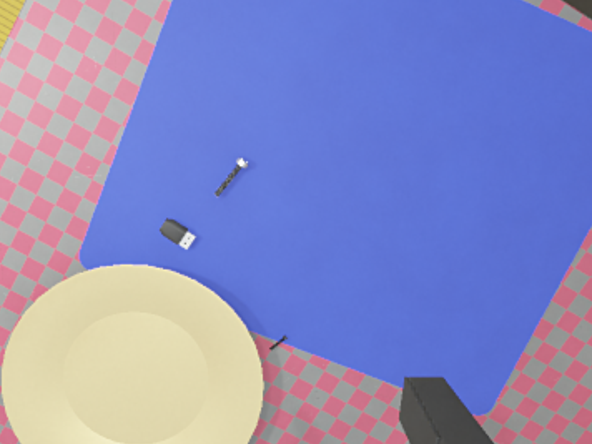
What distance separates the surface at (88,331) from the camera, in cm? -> approximately 42.6 cm
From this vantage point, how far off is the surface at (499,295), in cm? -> approximately 47.8 cm
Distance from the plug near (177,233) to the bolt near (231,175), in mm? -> approximately 71 mm
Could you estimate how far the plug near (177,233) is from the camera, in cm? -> approximately 40.8 cm
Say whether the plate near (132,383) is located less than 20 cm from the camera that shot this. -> no
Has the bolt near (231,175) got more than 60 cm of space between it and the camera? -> no
